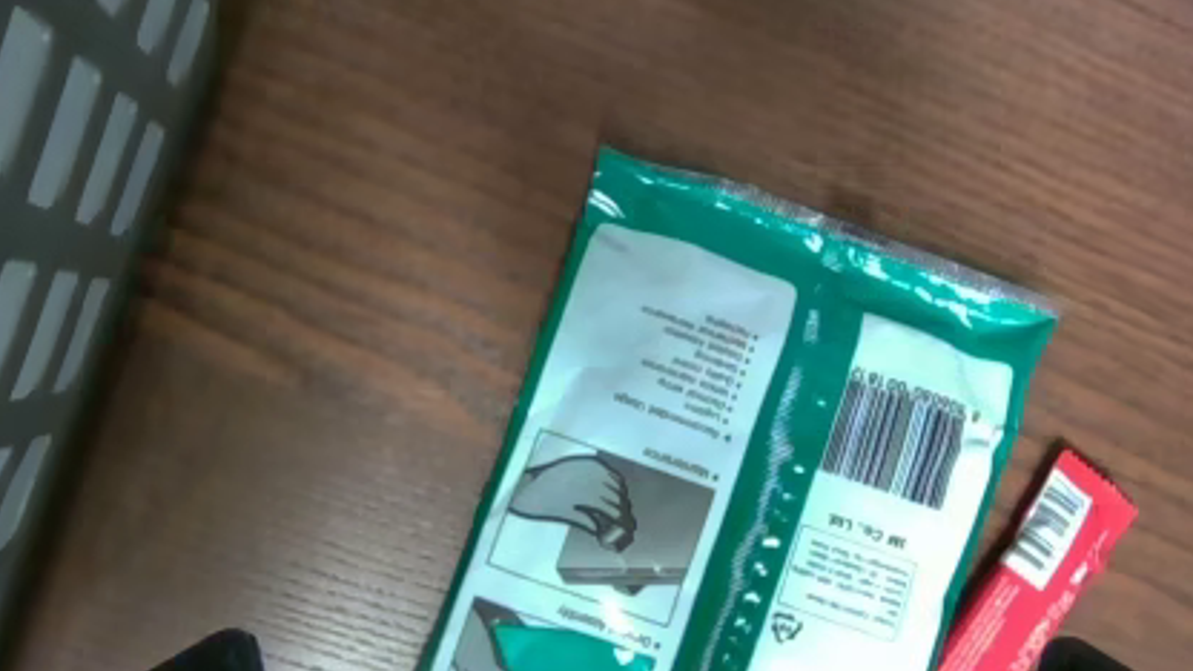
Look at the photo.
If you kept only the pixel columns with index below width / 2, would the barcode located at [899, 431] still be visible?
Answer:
no
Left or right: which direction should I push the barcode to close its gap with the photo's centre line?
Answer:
left
